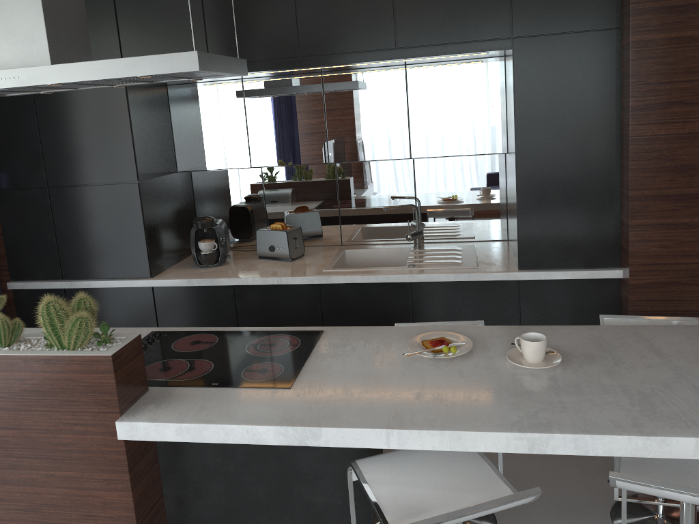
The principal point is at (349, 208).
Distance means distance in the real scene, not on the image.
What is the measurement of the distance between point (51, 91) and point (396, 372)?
5.63ft

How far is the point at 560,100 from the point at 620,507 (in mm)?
1786

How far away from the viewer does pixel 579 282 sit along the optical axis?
305cm

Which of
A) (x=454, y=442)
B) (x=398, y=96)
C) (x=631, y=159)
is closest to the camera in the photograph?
(x=454, y=442)

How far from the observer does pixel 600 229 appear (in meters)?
2.99

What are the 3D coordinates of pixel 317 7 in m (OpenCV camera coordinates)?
(-0.16, -1.01, 3.04)

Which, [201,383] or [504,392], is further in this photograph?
[201,383]

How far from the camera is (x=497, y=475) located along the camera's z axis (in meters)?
1.65

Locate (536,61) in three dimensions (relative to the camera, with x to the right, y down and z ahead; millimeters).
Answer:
(901, -708, 2901)

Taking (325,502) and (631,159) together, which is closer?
(325,502)

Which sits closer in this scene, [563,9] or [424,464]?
[424,464]

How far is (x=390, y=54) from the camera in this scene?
9.90ft

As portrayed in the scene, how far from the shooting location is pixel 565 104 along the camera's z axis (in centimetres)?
291

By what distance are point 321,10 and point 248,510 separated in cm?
226

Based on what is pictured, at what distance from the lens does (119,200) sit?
3427 millimetres

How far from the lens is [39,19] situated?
203cm

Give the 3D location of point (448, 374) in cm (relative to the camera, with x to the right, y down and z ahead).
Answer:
(33, 55, 199)

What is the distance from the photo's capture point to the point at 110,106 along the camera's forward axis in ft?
10.9

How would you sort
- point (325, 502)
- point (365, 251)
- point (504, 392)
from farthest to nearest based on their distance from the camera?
point (365, 251), point (325, 502), point (504, 392)

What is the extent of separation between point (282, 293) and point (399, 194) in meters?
1.00

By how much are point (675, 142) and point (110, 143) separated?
9.47ft

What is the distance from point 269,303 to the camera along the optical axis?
3378 mm

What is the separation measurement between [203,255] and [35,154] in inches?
43.9
